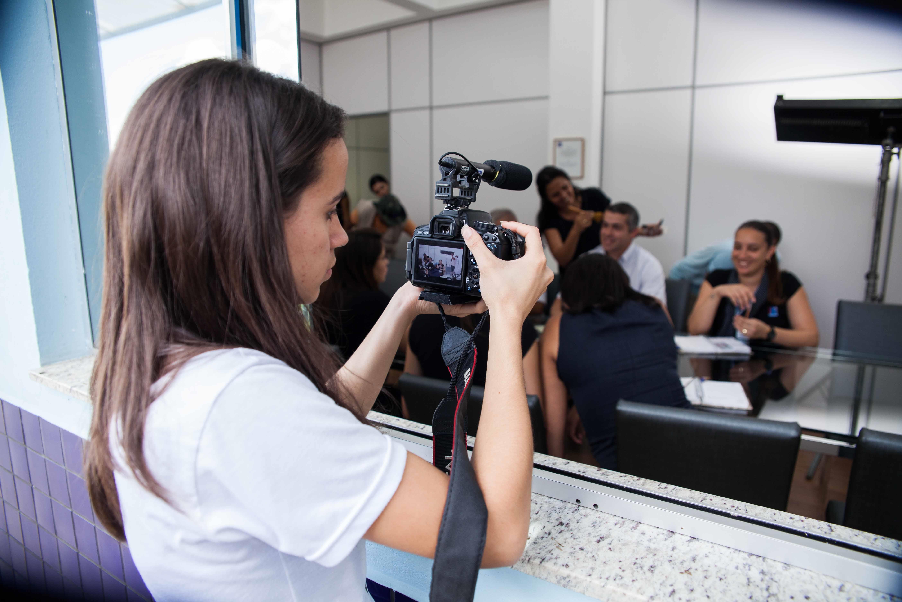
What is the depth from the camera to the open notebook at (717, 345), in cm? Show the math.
Edge pixels: (676, 344), (748, 345)
Physical size across the view ≈ 30.2 cm
Size in pixels = √((748 - 676)² + (345 - 344)²) = 72 px
Focal length ≈ 540 px
Distance = focal length × physical size / size in pixels = 540 × 30.2 / 72 = 226.5 cm
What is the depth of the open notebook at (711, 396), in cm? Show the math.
Edge pixels: (683, 389), (747, 397)
Physical size across the view ≈ 21.0 cm
Size in pixels = √((747 - 683)² + (397 - 389)²) = 64 px
Distance = focal length × physical size / size in pixels = 540 × 21.0 / 64 = 177.2 cm
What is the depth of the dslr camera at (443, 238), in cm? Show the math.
Edge pixels: (458, 153), (458, 303)
Physical size across the view ≈ 20.5 cm
Size in pixels = 303 - 153 = 150 px
Distance = focal length × physical size / size in pixels = 540 × 20.5 / 150 = 73.8 cm
